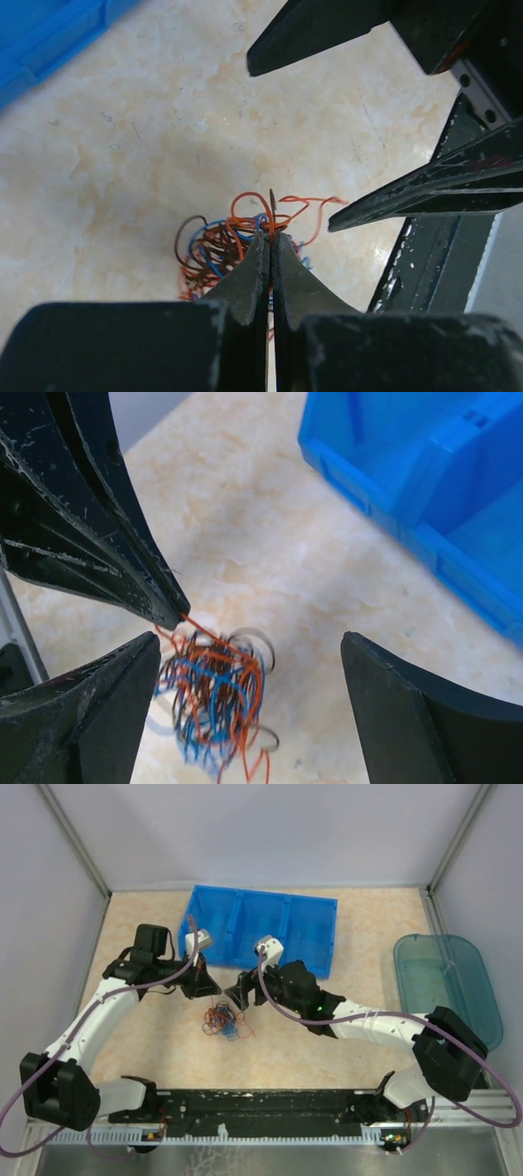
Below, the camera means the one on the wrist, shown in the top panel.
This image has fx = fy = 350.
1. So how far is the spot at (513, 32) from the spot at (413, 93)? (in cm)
31.4 cm
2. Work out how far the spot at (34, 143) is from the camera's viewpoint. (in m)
0.272 m
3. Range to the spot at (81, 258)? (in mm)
276 mm
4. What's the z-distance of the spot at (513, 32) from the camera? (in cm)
12.6 cm
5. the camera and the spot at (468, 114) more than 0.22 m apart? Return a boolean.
True
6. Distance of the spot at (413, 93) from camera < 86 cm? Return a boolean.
True
